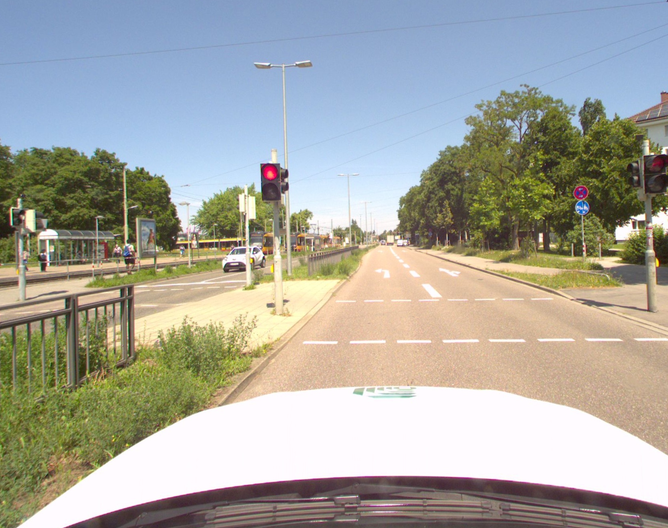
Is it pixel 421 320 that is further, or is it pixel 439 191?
pixel 439 191

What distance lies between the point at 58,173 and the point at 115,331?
60.0 meters

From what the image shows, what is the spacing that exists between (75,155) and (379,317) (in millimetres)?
68626

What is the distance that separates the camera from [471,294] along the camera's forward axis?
10.3m

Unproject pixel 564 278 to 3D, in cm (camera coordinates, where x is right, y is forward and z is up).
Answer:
(705, 1120, -44)

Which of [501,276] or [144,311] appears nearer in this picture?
[144,311]

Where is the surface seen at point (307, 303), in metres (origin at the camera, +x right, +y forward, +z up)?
(-0.57, 9.47, -0.91)

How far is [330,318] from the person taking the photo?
7.80 m

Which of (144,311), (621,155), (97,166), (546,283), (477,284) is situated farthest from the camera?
(97,166)

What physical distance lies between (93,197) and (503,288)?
58057mm

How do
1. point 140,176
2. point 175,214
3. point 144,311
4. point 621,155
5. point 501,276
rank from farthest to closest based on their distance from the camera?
point 175,214, point 140,176, point 621,155, point 501,276, point 144,311

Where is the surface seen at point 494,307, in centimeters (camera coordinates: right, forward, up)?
(362, 840, -95)

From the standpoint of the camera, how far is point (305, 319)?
25.1ft

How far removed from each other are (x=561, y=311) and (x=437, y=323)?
288 cm

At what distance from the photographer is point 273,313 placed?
8226 mm

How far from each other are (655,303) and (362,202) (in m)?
64.8

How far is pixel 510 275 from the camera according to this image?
46.3ft

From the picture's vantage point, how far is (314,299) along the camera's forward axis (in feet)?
33.4

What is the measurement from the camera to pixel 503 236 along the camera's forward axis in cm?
4070

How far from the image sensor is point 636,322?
6423 millimetres

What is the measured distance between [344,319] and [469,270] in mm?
12901

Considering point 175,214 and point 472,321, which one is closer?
point 472,321

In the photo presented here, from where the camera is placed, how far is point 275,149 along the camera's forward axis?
8.07m
